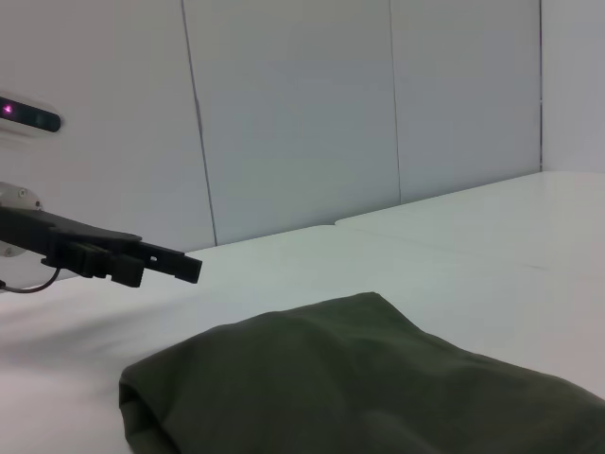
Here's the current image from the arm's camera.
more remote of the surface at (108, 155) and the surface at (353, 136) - The surface at (353, 136)
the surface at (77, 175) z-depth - 798 mm
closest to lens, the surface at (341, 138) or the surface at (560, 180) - The surface at (341, 138)
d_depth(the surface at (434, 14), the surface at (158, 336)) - 510 mm
